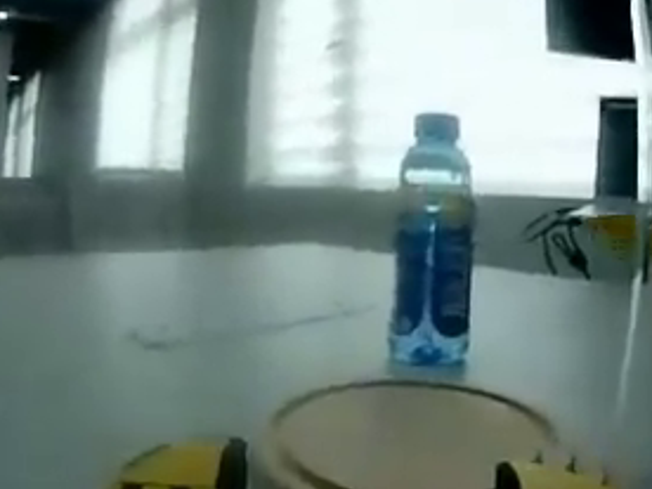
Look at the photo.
What's the camera's distance to the spot at pixel x=190, y=421? Round it. Answer: Approx. 29cm
Checking: how far is the spot at pixel x=509, y=287 from my camera right now? Round it. Answer: Approx. 80cm
depth of the spot at pixel x=480, y=147
Round it. Answer: Approx. 153cm
What's the distance to the spot at pixel x=53, y=8 from the camera position? Round it. Answer: Approx. 393cm
Looking at this photo, what's the depth of the spot at pixel x=605, y=157? Round it. Answer: Approx. 99cm
I'm trying to figure out if the spot at pixel x=192, y=81 or the spot at pixel x=386, y=421 is closer to the camera. Which? Answer: The spot at pixel x=386, y=421
Based on this photo, what's the distance between the spot at pixel x=190, y=421 and the spot at pixel x=386, y=421? Round it. Answer: Approx. 12cm
Not the pixel distance, the real one: how far is the spot at pixel x=509, y=287 from the spot at pixel x=192, y=81? Round it. Answer: Approx. 268cm
